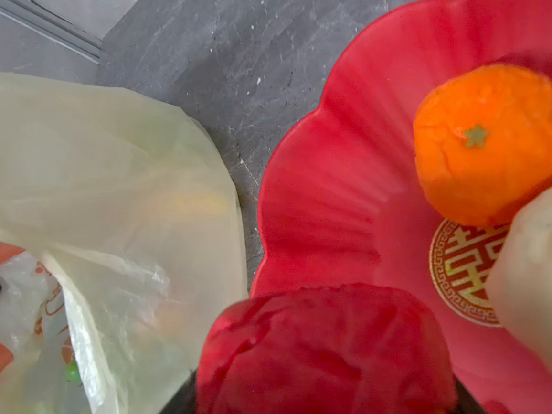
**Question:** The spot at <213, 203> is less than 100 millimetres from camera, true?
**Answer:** no

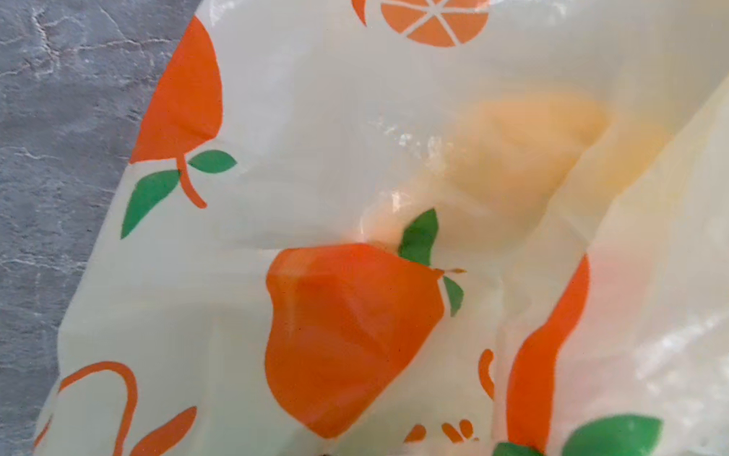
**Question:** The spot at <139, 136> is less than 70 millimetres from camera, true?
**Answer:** no

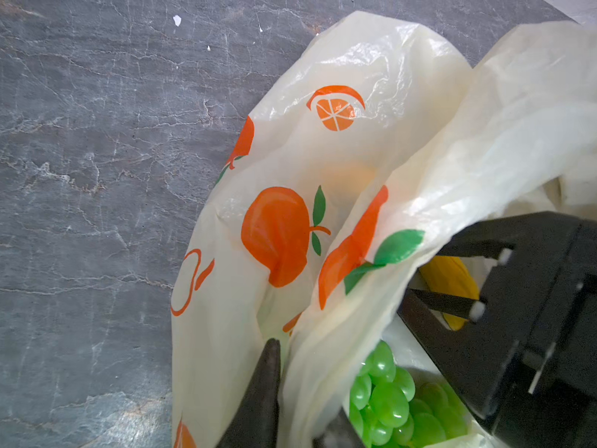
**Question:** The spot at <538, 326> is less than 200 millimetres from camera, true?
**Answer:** yes

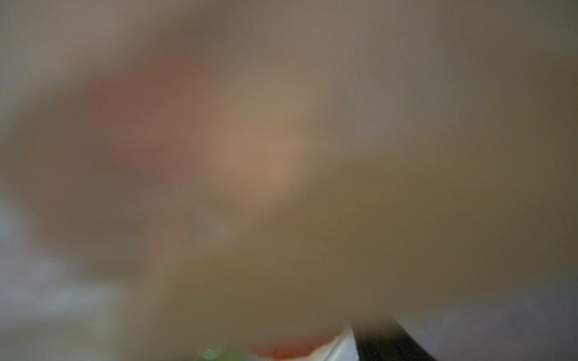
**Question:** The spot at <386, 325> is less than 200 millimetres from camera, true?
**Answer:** yes

